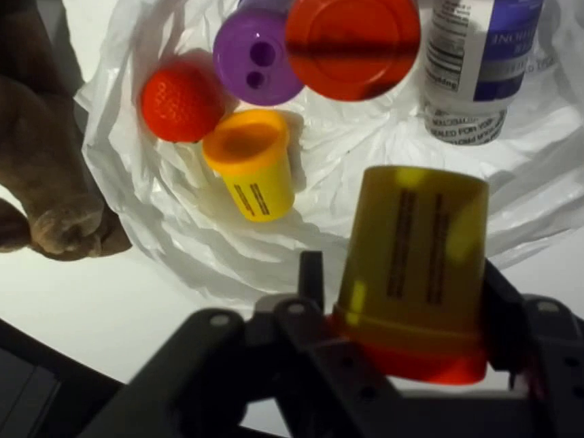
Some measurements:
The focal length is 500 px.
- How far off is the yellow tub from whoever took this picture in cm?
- 13.9 centimeters
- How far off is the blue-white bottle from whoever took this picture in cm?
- 21.6 centimeters
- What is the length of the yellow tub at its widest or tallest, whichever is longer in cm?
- 5.9 centimeters
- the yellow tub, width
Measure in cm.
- 4.0 centimeters
